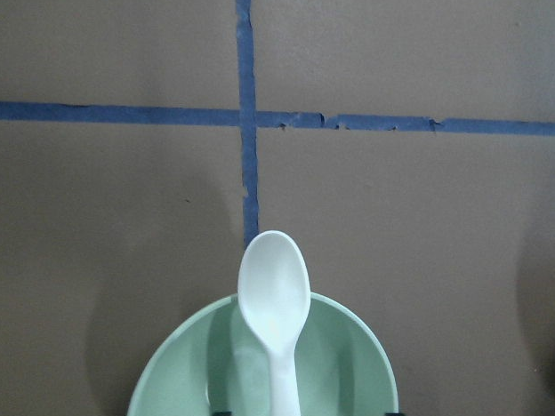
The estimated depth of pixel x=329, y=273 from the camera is 26.3 cm.
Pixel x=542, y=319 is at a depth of 30.4 cm.
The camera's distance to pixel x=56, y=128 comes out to 22.5 cm.
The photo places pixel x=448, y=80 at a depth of 28.4 cm.
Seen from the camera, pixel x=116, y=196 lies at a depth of 23.2 cm.
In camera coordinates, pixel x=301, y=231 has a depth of 25.8 cm.
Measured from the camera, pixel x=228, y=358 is 23.7 cm away.
